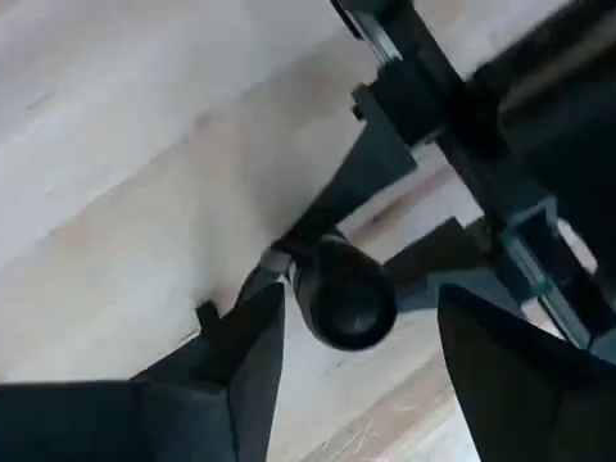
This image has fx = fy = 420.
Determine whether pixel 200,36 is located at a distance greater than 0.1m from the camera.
yes

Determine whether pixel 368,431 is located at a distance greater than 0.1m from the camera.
yes

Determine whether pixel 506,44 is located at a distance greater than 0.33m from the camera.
no

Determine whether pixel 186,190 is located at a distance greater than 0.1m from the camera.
yes

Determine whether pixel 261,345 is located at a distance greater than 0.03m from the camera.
yes

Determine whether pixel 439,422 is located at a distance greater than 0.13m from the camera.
yes

